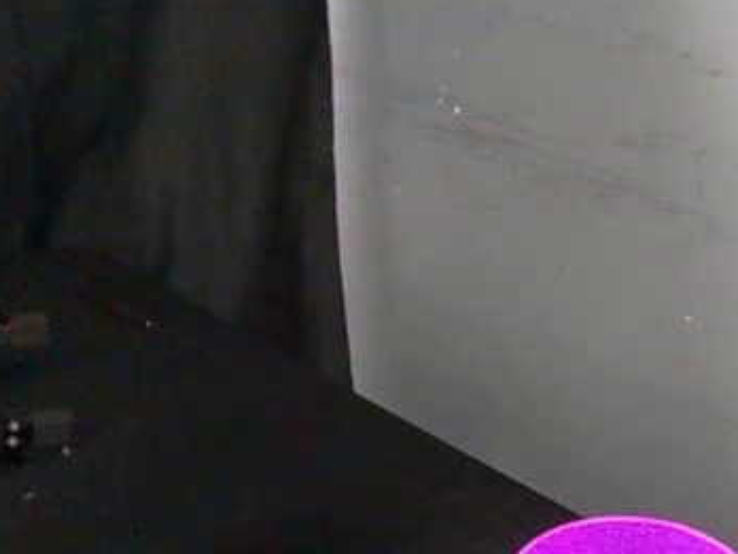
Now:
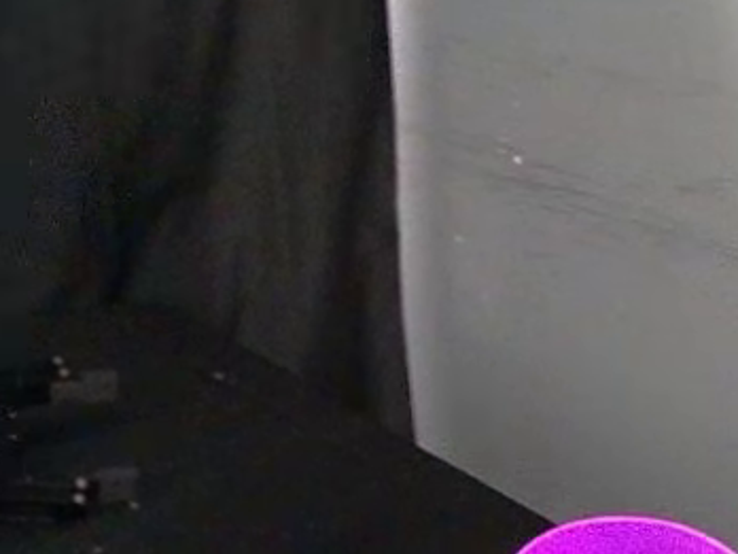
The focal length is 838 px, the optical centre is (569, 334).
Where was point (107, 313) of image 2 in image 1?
[31, 259]
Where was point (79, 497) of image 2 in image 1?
[13, 440]
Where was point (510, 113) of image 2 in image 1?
[448, 62]
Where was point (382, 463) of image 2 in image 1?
[322, 411]
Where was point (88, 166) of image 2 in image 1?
[6, 106]
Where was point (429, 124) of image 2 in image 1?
[366, 71]
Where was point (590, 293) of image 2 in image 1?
[528, 245]
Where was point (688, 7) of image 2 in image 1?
out of view
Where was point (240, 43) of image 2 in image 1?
out of view
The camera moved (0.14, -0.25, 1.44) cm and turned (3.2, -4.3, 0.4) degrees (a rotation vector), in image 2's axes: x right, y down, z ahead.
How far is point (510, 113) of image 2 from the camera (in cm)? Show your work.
Same point in image 1: (448, 62)
Lens distortion: small
Corrected for the turn = (448, 62) rotated by (-3.2, 4.3, -0.4) degrees = (511, 115)
Shift in y = 115 − 113 = 2 px, too small to triangulate
Depth by eye ≈ 92.1 cm
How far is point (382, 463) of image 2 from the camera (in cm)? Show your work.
Same point in image 1: (322, 411)
Lens distortion: small
Corrected for the turn = (322, 411) rotated by (-3.2, 4.3, -0.4) degrees = (388, 458)
Shift in x = 388 − 382 = 6 px, too small to triangulate
Depth by eye ≈ 64.9 cm
